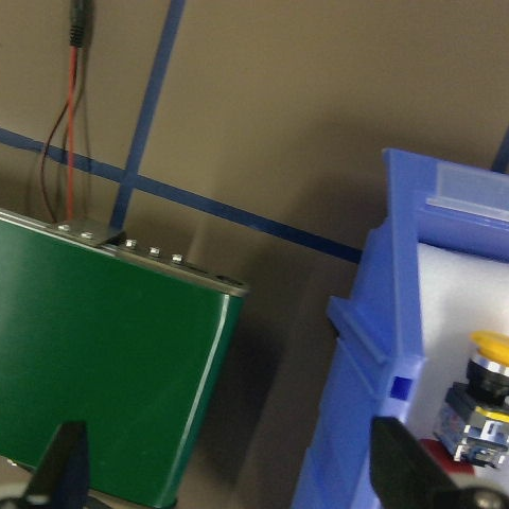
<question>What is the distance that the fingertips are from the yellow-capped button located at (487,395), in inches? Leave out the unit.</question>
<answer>9</answer>
